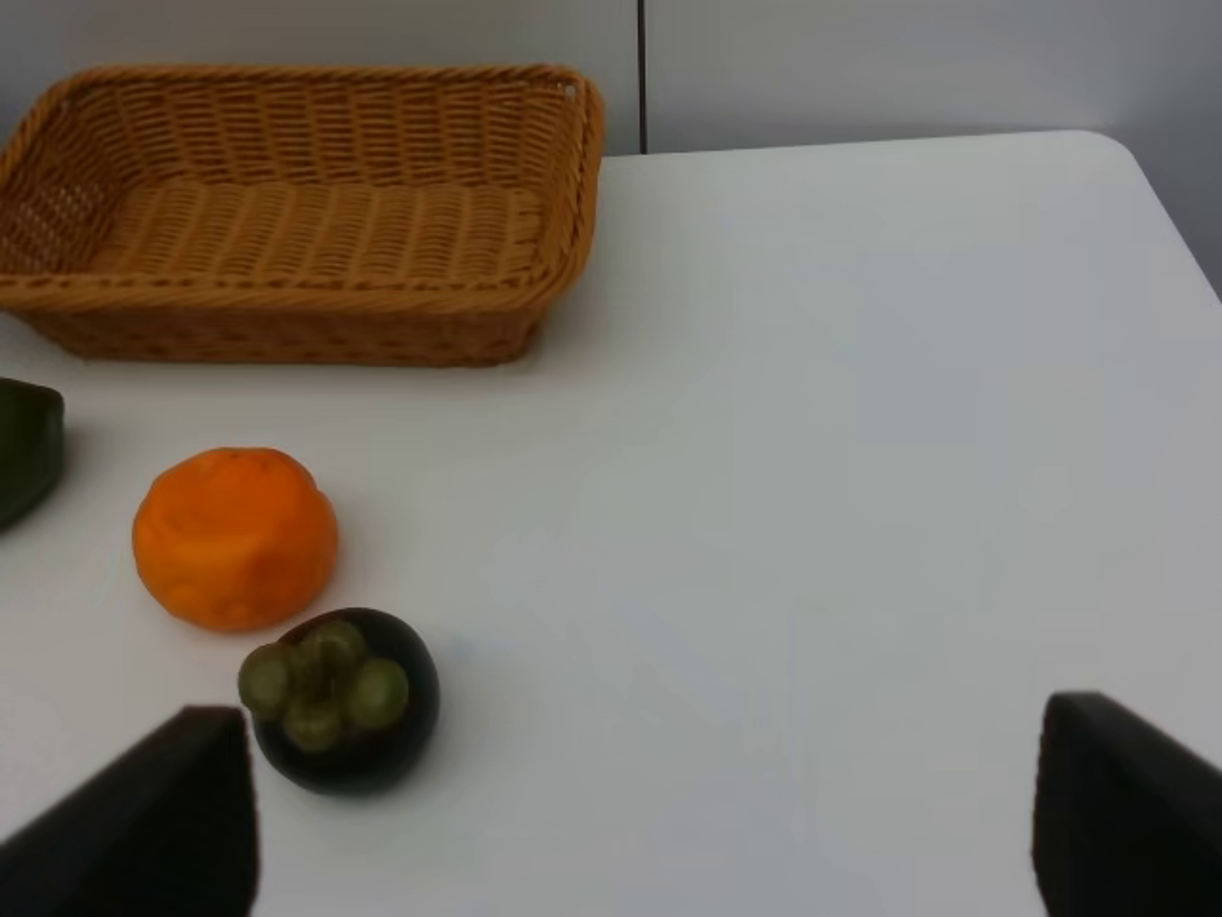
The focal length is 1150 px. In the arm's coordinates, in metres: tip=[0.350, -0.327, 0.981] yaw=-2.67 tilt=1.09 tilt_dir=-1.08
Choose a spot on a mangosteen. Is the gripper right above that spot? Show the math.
Mangosteen: pixel (340, 698)
Where the gripper would land: below the picture
Error right in the picture ≈ -0.099 m
Error up in the picture ≈ 0.131 m
Picture right, in the arm's axes = (cos(yaw), sin(yaw)) = (cos(-2.67), sin(-2.67)) = (-0.891, -0.454)
Picture up, in the arm's axes = (-sin(yaw), cos(yaw)) = (0.454, -0.891)
Move = error right · picture right + error up · picture up = -0.099 · (-0.891, -0.454) + 0.131 · (0.454, -0.891) = (0.148, -0.072) m
New position = tip + move = (0.350, -0.327) + (0.148, -0.072) = (0.498, -0.399) m
Length of the move = √(0.148² + (-0.072)²) = 0.165 m
Lined up (within 0.02 m)? 0.165 ≥ 0.02, so no
